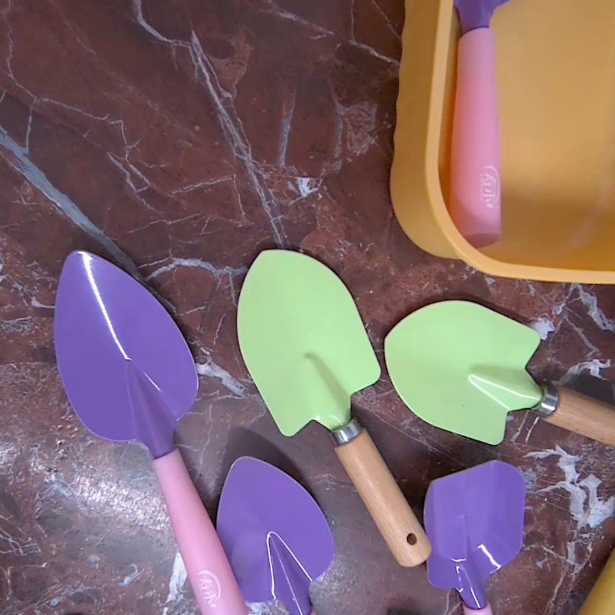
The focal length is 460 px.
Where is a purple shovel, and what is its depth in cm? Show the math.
Location: (121, 347)
Endpoints: (69, 254), (247, 610)
Size in the image = √((247 − 69)² + (610 − 254)²) = 398 px
Physical size ≈ 20.7 cm
Depth = focal length × physical size / size in the image = 460 × 20.7 / 398 = 23.9 cm
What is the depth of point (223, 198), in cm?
25.4
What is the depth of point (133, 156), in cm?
24.4
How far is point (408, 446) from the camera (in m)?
0.297
